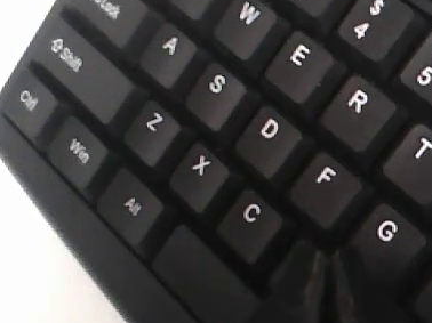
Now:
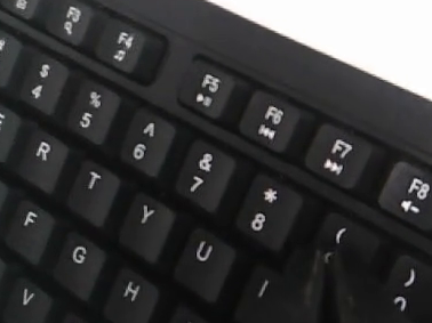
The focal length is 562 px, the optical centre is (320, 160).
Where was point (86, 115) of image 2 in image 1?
[427, 70]
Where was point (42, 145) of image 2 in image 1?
[357, 94]
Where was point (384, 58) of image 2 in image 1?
out of view
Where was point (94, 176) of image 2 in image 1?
[425, 144]
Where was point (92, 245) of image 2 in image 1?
[407, 224]
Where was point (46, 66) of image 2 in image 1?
[379, 1]
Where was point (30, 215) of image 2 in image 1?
[326, 171]
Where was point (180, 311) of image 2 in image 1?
out of view
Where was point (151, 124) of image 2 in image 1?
out of view
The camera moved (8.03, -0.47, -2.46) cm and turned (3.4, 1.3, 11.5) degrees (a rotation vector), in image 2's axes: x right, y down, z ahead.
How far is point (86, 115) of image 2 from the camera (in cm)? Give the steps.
Match in image 1: (427, 70)
Lens distortion: small
Corrected for the turn = (427, 70) rotated by (-3.4, -1.3, -11.5) degrees = (397, 86)
Disparity in x = 397 - 86 = 311 px
Pixels from centre = 397 - 320 = 77 px
Depth = (focal length × move right - pixels from centre × move ahead) / disparity = (562 × 8.03 - 77 × (-2.46)) / 311 = (4512.86 - (-189.42)) / 311 = 4702.28 / 311 = 15.1 cm
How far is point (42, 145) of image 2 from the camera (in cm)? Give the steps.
Match in image 1: (357, 94)
Lens distortion: small
Corrected for the turn = (357, 94) rotated by (-3.4, -1.3, -11.5) degrees = (334, 123)
Disparity in x = 334 - 42 = 292 px
Pixels from centre = 334 - 320 = 14 px
Depth = (focal length × move right - pixels from centre × move ahead) / disparity = (562 × 8.03 - 14 × (-2.46)) / 292 = (4512.86 - (-34.44)) / 292 = 4547.3 / 292 = 15.6 cm
